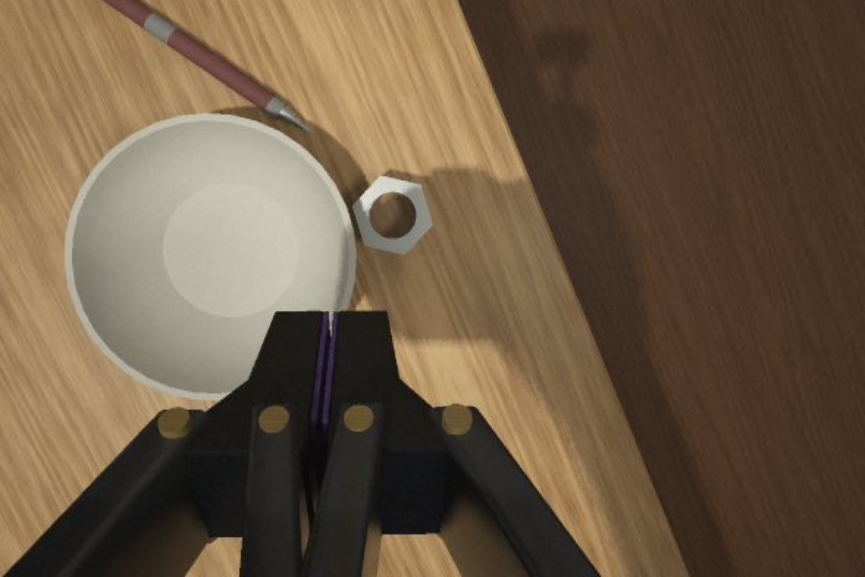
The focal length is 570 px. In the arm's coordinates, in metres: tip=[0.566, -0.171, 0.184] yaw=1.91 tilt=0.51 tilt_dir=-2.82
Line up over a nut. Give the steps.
Nut: pixel (400, 241)
Going straight down, the gripper lands at: (354, 270)
Offset right in the picture: about 0.019 m
Offset up in the picture: about 0.010 m
Picture right, in the arm's axes = (cos(yaw), sin(yaw)) = (cos(1.91), sin(1.91)) = (-0.333, 0.943)
Picture up, in the arm's axes = (-sin(yaw), cos(yaw)) = (-0.943, -0.333)
Move = offset right * picture right + offset up * picture up = 0.019 * (-0.333, 0.943) + 0.010 * (-0.943, -0.333) = (-0.016, 0.015) m
New position = tip + move = (0.566, -0.171) + (-0.016, 0.015) = (0.550, -0.156) m
Length of the move = sqrt((-0.016)^2 + 0.015^2) = 0.022 m
Lined up before moving (within 0.02 m)? 0.022 >= 0.02, so no
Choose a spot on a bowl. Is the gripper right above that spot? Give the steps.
Bowl: pixel (204, 250)
Going straight down, the gripper lands at: (354, 270)
Offset right in the picture: about -0.071 m
Offset up in the picture: about 0.006 m
Picture right, in the arm's axes = (cos(yaw), sin(yaw)) = (cos(1.91), sin(1.91)) = (-0.333, 0.943)
Picture up, in the arm's axes = (-sin(yaw), cos(yaw)) = (-0.943, -0.333)
Move = offset right * picture right + offset up * picture up = -0.071 * (-0.333, 0.943) + 0.006 * (-0.943, -0.333) = (0.018, -0.069) m
New position = tip + move = (0.566, -0.171) + (0.018, -0.069) = (0.584, -0.240) m
Length of the move = sqrt(0.018^2 + (-0.069)^2) = 0.071 m
Lined up (within 0.02 m)? 0.071 >= 0.02, so no
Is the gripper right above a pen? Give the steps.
Pen: pixel (163, 30)
Going straight down, the gripper lands at: (354, 270)
Offset right in the picture: about -0.085 m
Offset up in the picture: about 0.105 m
Picture right, in the arm's axes = (cos(yaw), sin(yaw)) = (cos(1.91), sin(1.91)) = (-0.333, 0.943)
Picture up, in the arm's axes = (-sin(yaw), cos(yaw)) = (-0.943, -0.333)
Move = offset right * picture right + offset up * picture up = -0.085 * (-0.333, 0.943) + 0.105 * (-0.943, -0.333) = (-0.071, -0.115) m
New position = tip + move = (0.566, -0.171) + (-0.071, -0.115) = (0.495, -0.286) m
Length of the move = sqrt((-0.071)^2 + (-0.115)^2) = 0.135 m
Lined up (within 0.02 m)? 0.135 >= 0.02, so no
